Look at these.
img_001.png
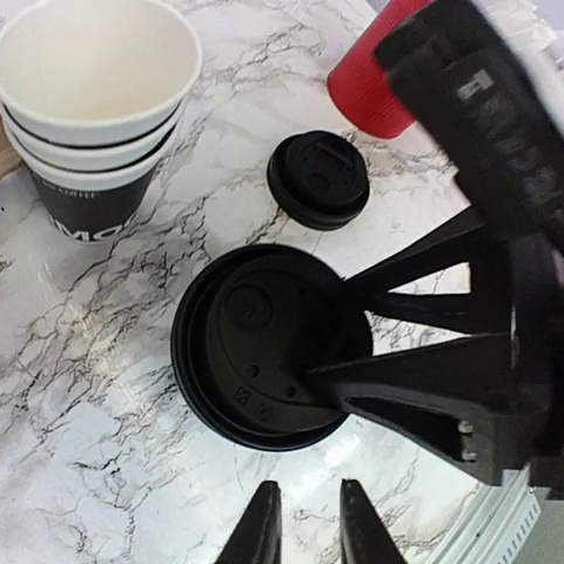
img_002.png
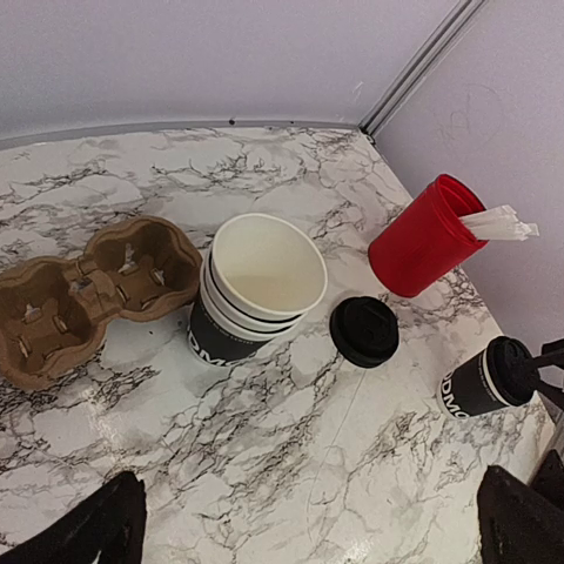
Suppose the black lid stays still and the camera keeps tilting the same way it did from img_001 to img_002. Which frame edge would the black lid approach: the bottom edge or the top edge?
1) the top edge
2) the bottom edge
2) the bottom edge
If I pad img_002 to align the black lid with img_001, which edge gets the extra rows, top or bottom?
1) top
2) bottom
2) bottom
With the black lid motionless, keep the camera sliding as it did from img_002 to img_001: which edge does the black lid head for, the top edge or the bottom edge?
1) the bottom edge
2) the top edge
2) the top edge
